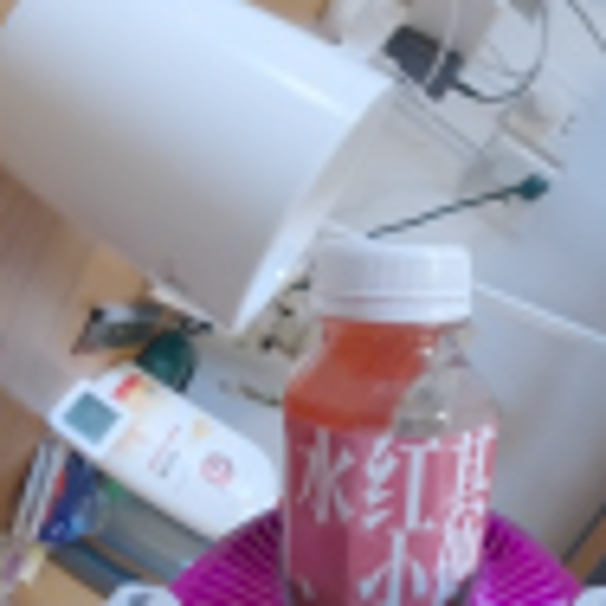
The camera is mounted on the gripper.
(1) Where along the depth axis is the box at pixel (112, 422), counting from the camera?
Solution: about 32.1 cm
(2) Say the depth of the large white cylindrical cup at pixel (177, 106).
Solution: about 10.5 cm
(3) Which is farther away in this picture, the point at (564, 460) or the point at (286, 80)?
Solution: the point at (564, 460)
